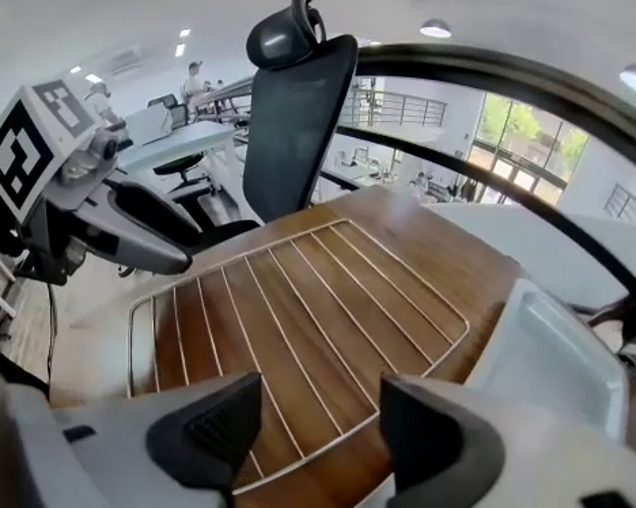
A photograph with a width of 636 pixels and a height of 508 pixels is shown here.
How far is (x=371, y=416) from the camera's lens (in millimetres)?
122

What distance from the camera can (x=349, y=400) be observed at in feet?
0.436

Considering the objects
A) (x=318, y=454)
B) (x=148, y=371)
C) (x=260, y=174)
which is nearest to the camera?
(x=318, y=454)

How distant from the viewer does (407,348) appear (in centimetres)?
15.9

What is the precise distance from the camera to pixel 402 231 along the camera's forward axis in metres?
0.279

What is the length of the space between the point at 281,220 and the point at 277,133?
30.5cm

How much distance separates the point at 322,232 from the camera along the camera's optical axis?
0.284 metres

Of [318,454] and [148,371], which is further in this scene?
[148,371]

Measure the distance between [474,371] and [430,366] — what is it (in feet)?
0.129

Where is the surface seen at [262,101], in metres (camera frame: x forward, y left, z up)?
(0.519, 0.158, 0.448)

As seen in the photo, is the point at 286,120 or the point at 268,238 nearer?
the point at 268,238

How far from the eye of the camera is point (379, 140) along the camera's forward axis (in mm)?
521

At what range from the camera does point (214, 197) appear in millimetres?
2087

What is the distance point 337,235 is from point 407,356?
175 millimetres

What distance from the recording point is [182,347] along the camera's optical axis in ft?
0.546

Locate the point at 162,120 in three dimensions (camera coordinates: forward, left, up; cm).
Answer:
(114.1, 111.6, 99.3)

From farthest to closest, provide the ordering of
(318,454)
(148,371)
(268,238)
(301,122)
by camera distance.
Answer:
(301,122)
(268,238)
(148,371)
(318,454)

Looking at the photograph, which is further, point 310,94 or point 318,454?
point 310,94

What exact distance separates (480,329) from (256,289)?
0.782 ft

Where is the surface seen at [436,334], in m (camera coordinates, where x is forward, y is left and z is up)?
(0.165, -0.111, -0.073)

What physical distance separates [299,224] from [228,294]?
0.467ft

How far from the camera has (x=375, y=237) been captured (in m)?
0.272

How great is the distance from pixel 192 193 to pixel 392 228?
72.3 centimetres
